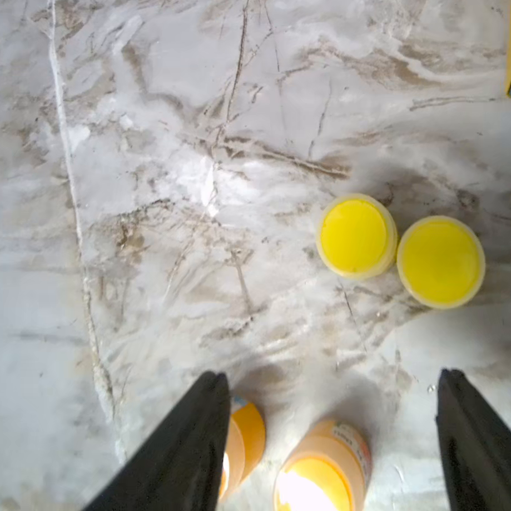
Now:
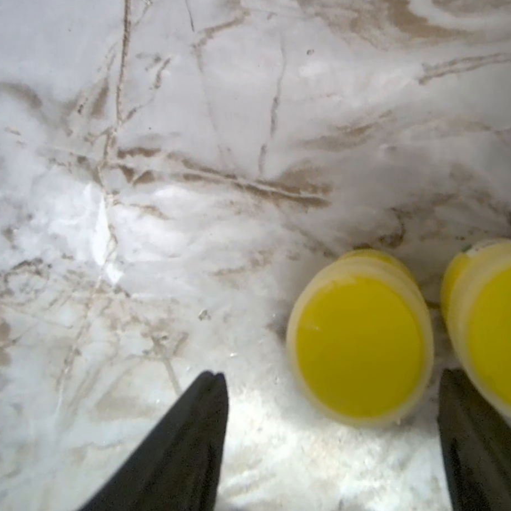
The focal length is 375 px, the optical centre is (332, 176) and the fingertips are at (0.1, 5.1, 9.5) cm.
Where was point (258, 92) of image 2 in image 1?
[313, 109]
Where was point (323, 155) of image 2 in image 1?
[348, 149]
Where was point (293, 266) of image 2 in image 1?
[322, 213]
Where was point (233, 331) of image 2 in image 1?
[281, 251]
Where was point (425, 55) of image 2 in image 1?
[414, 95]
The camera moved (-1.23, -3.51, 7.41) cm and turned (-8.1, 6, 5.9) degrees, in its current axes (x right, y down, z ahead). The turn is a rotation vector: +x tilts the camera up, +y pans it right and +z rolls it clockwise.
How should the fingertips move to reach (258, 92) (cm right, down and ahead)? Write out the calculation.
In image 1: (313, 109)
Lens distortion: small
With the camera's turn undone = (313, 109) rotated by (8.1, -6, -5.9) degrees = (262, 56)
Disparity in y = 56 - 92 = -36 px
Pixels from centre = 56 - 176 = -120 px
Depth = (focal length * move down - pixels from centre * move ahead) / disparity = (375 * (-3.51) - (-120) * 7.41) / (-36) = (-1316.25 - (-889.2)) / (-36) = -427.05 / (-36) = 11.9 cm
Right of the camera ~ -2.4 cm
Down from the camera ~ -2.5 cm
From the fingertips = (right, down, depth) - fingertips = (-2.4, -2.5, 11.9) - (0.1, 5.1, 9.5) = (-2.5, -7.6, 2.4) cm
Would closing now pinch that exact spot? no
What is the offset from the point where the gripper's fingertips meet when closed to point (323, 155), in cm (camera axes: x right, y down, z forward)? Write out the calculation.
In image 1: (348, 149)
Lens distortion: small
With the camera's turn undone = (348, 149) rotated by (8.1, -6, -5.9) degrees = (303, 95)
Disparity in y = 95 - 155 = -60 px
Pixels from centre = 95 - 176 = -81 px
Depth = (focal length * move down - pixels from centre * move ahead) / disparity = (375 * (-3.51) - (-81) * 7.41) / (-60) = (-1316.25 - (-600.21)) / (-60) = -716.04 / (-60) = 11.9 cm
Right of the camera = (x - centre x) * depth / focal length = (323 - 332) * 11.9 / 375 = -0.3 cm
Down from the camera = (y - centre y) * depth / focal length = (155 - 176) * 11.9 / 375 = -0.7 cm
From the fingertips = (right, down, depth) - fingertips = (-0.3, -0.7, 11.9) - (0.1, 5.1, 9.5) = (-0.4, -5.8, 2.4) cm
Would closing now pinch that exact spot? no
